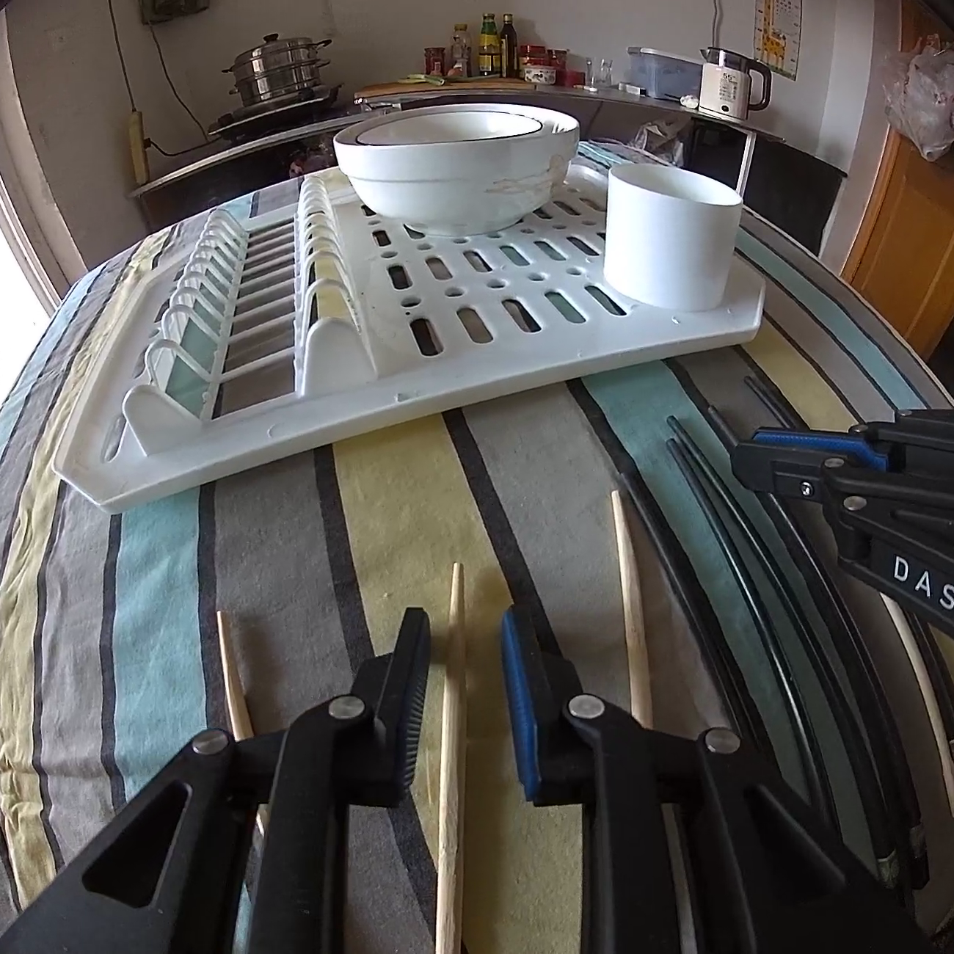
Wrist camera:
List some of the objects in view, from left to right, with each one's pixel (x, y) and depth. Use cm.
wooden chopstick: [241, 725], 11.0 cm
white plastic dish rack: [322, 319], 14.8 cm
wooden chopstick: [450, 861], 9.1 cm
white bowl: [468, 169], 18.4 cm
wooden chopstick: [641, 705], 11.0 cm
white cup: [671, 232], 15.6 cm
black chopstick: [702, 621], 12.3 cm
black chopstick: [766, 392], 17.5 cm

